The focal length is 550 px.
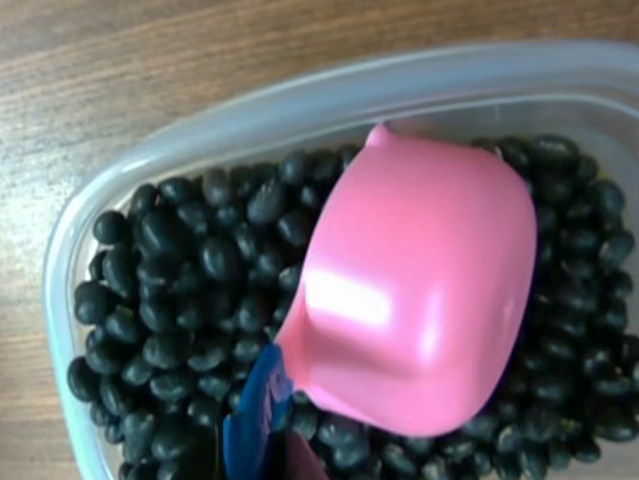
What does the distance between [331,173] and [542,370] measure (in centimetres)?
7.7

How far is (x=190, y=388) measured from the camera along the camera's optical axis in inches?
5.20

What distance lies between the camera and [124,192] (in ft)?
0.424

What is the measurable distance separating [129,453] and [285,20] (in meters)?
0.145

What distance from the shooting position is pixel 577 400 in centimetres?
14.9

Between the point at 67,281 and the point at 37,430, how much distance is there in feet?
0.435

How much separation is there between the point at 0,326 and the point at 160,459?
0.441 ft

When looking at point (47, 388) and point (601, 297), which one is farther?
point (47, 388)

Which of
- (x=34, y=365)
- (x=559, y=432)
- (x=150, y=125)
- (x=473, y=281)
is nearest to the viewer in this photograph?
(x=473, y=281)

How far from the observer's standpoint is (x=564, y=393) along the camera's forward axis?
5.80 inches

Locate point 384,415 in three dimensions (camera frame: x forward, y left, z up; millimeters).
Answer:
(126, -15, -40)

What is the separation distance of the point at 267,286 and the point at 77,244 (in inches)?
1.92

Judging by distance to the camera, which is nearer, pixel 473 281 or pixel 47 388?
pixel 473 281

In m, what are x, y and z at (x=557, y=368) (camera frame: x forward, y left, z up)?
(0.149, -0.062, -0.034)

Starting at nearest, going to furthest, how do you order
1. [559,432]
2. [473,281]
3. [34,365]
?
[473,281] < [559,432] < [34,365]

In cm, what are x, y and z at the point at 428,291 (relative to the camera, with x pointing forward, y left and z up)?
(11.7, -2.2, -1.1)

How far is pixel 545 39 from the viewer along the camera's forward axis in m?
0.176

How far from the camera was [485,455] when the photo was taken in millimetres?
147

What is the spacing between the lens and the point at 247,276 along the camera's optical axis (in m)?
0.133

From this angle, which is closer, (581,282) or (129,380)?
(129,380)

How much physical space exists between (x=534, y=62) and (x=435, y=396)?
0.071 meters

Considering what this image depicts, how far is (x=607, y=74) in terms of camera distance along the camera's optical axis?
4.17 inches

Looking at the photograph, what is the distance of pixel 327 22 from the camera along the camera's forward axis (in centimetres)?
18.6
